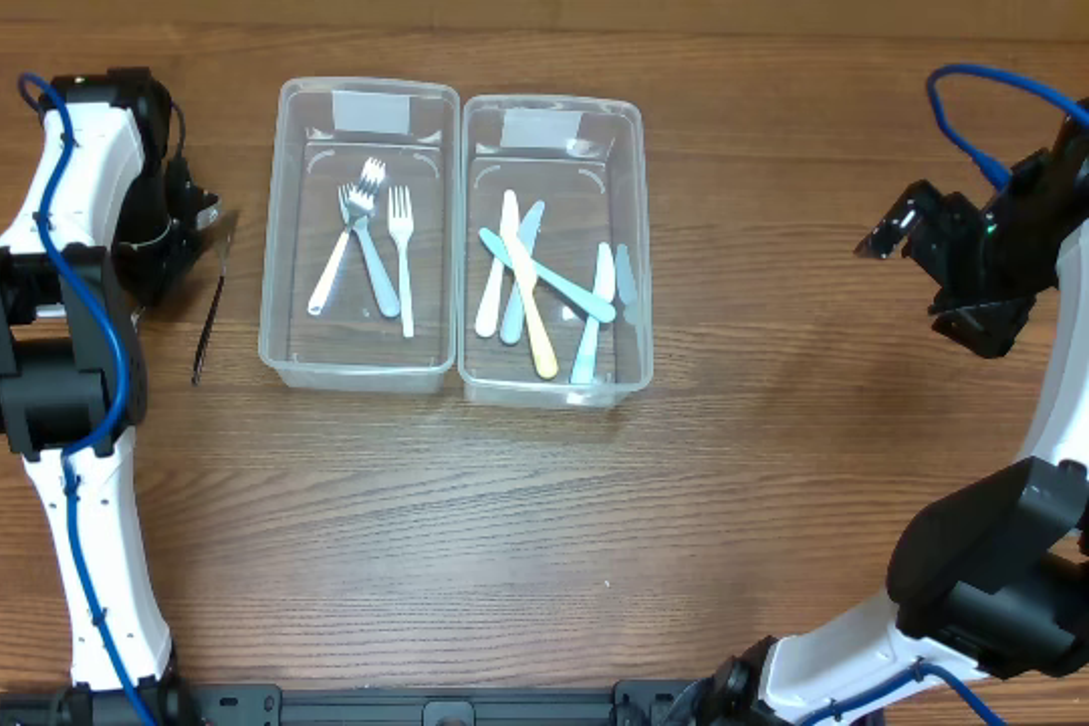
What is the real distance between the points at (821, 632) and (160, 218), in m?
0.64
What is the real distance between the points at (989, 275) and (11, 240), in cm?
66.9
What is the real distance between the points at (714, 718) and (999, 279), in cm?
39.7
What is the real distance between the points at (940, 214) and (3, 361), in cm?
67.3
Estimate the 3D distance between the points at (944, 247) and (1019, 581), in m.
0.31
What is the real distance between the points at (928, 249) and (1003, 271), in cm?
5.7
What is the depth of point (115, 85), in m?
0.72
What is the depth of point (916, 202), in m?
0.72
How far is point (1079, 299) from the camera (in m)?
0.52
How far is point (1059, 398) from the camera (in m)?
0.49
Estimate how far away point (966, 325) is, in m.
0.71
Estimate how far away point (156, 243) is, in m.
0.84
